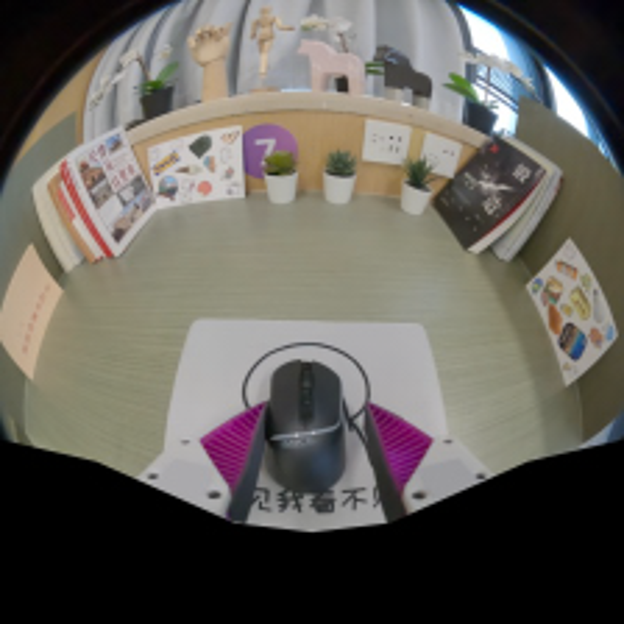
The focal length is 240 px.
- Point to the purple card.
= (263, 149)
- Please identify which of the spot at (405, 135) and the spot at (433, 474) is nearest the camera.
= spot at (433, 474)
- Where in the image do you see a wooden shelf, and how far from the camera (in metres)?
= (335, 132), 0.341 metres
- At which pixel can you see the pale green table, and how far away, in metres?
= (168, 279), 0.286 metres
